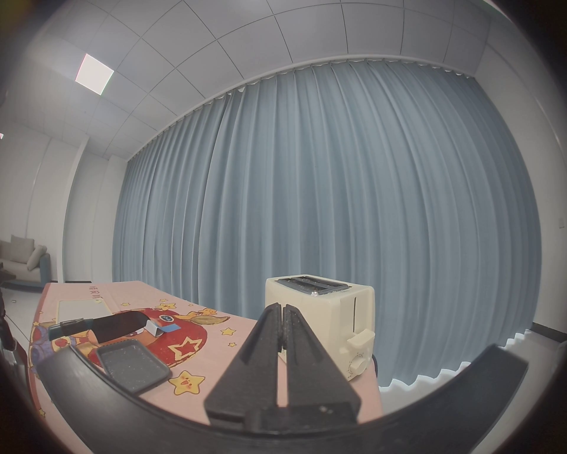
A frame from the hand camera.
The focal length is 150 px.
the spot at pixel column 163, row 258 or the spot at pixel column 231, row 204 nearer camera = the spot at pixel column 231, row 204
spatial distance the spot at pixel column 269, row 87 to the spot at pixel column 283, row 280 = 185.9cm
lens-to-spot at pixel column 290, row 157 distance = 106.3cm
the spot at pixel column 150, row 183 observed depth = 172.7cm
range to the spot at pixel column 283, row 280 = 34.1cm
depth to the spot at pixel column 269, row 87 = 127.4cm
